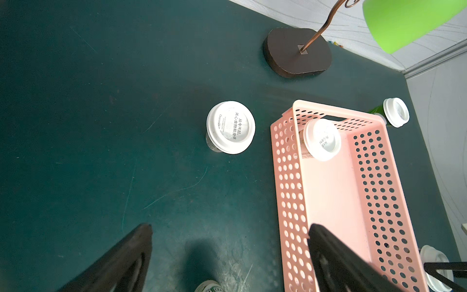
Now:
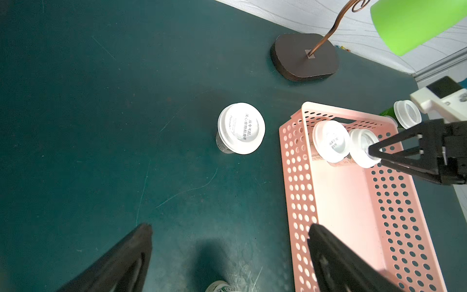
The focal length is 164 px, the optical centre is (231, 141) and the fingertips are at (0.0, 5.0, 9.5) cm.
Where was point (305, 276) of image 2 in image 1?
[294, 273]
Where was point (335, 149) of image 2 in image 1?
[325, 147]
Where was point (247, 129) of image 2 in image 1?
[237, 128]
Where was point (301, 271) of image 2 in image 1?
[290, 268]
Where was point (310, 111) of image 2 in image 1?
[301, 109]
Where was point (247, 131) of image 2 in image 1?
[237, 131]
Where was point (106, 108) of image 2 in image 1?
[88, 105]
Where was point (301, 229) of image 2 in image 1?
[291, 227]
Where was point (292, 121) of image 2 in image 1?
[283, 119]
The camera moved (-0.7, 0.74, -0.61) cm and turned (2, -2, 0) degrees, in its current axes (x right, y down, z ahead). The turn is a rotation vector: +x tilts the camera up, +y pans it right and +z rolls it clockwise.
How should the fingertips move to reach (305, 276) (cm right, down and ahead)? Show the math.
Match in image 1: (294, 273)
Lens distortion: small
Corrected for the turn = (294, 273) rotated by (-2, 2, 0) degrees = (303, 285)
Shift in y = 285 - 276 = 9 px, too small to triangulate
Estimated depth ≈ 25.0 cm
Right of the camera ≈ 11.4 cm
Down from the camera ≈ 19.4 cm
Offset = (right, down, depth) - fingertips = (11.4, 19.4, 25.0) - (0.0, 5.0, 9.5) = (11.4, 14.4, 15.5) cm
Between the fingers? no
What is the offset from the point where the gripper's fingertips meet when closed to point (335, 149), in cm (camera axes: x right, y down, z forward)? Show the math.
Match in image 1: (325, 147)
Lens distortion: small
Corrected for the turn = (325, 147) rotated by (-2, 2, 0) degrees = (333, 153)
Shift in y = 153 - 149 = 4 px, too small to triangulate
Estimated depth ≈ 28.7 cm
Right of the camera ≈ 18.4 cm
Down from the camera ≈ 1.3 cm
Offset = (right, down, depth) - fingertips = (18.4, 1.3, 28.7) - (0.0, 5.0, 9.5) = (18.4, -3.7, 19.2) cm
Between the fingers? no
